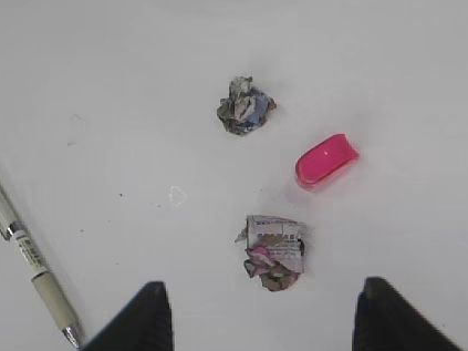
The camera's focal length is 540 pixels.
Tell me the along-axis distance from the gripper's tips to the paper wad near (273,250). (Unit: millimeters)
about 170 millimeters
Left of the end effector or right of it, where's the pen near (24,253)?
left
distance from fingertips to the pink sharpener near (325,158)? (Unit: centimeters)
about 20 centimeters
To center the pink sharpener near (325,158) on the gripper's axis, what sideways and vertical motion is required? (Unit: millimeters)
right: 42 millimeters, down: 43 millimeters
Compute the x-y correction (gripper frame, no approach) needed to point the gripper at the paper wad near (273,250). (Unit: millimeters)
right: 11 millimeters, down: 93 millimeters
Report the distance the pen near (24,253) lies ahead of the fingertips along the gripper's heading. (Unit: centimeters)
about 21 centimeters
